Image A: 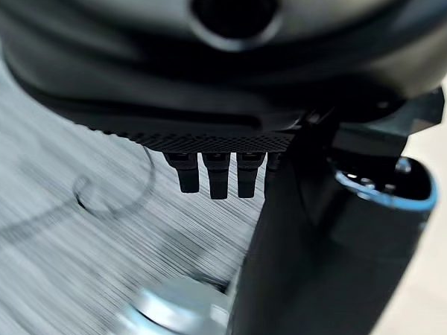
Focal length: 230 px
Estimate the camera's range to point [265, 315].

6.8 centimetres

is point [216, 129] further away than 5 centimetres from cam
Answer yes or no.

yes

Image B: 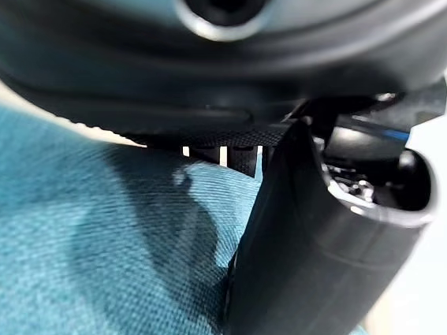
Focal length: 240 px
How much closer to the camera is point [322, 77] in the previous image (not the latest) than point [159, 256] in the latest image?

3.0 centimetres

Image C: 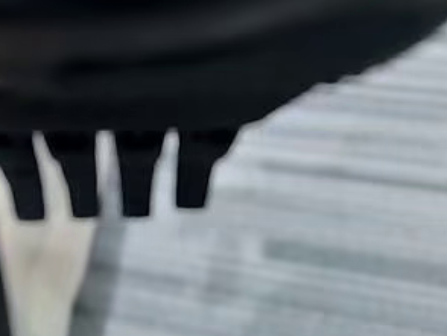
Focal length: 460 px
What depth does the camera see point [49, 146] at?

8.9 centimetres

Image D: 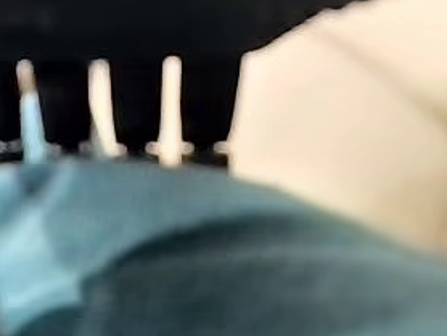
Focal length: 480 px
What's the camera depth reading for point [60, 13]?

5.9 centimetres

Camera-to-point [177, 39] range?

7.2 centimetres

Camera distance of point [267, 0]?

6.6 centimetres

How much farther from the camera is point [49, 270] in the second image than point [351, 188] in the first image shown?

2.2 centimetres

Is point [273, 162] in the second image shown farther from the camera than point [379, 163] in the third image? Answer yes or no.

no

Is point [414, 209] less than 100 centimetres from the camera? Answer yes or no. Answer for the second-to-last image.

yes

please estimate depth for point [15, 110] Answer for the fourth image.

11.0 centimetres

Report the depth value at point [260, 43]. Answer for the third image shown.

7.2 centimetres

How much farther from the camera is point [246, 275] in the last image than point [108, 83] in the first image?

3.2 centimetres

